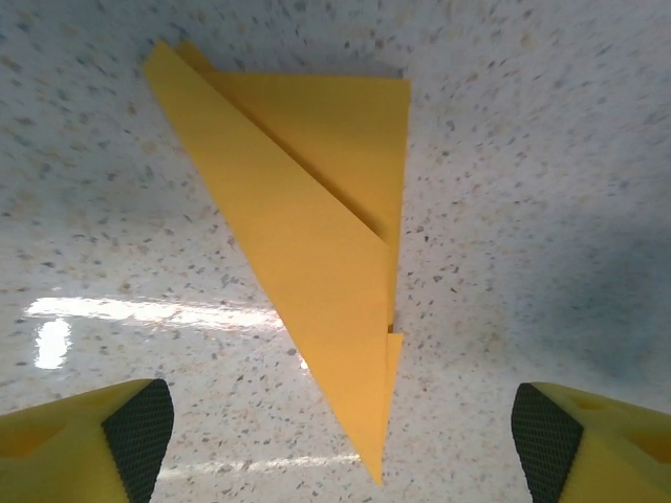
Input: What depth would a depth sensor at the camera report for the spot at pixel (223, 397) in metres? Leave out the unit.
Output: 0.166
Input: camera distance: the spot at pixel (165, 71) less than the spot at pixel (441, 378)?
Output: Yes.
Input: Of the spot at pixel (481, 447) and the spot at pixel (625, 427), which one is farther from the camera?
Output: spot at pixel (481, 447)
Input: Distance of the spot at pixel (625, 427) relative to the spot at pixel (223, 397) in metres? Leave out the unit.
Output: 0.139
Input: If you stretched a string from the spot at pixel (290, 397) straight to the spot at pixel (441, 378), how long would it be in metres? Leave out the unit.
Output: 0.079
